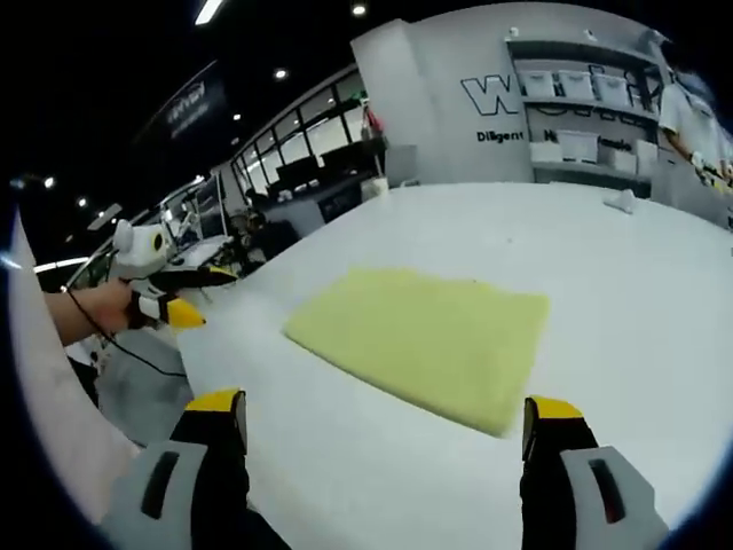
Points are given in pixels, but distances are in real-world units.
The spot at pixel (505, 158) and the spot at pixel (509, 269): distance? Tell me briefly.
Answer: Looks like 2.38 metres.
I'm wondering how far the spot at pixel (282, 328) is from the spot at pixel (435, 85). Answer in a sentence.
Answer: The distance is about 2.82 metres.
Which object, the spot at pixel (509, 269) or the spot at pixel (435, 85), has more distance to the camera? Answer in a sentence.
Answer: The spot at pixel (435, 85) is further.
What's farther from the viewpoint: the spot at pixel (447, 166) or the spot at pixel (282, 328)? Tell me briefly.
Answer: Probably the spot at pixel (447, 166).
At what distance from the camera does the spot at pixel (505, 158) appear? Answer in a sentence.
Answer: The spot at pixel (505, 158) sits about 2.04 metres away.
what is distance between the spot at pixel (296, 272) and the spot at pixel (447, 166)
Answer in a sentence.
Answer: It's about 2.34 metres.
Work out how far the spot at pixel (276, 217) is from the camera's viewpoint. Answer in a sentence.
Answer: It's roughly 2.64 metres from the lens.
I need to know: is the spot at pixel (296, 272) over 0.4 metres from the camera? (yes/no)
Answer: Yes.
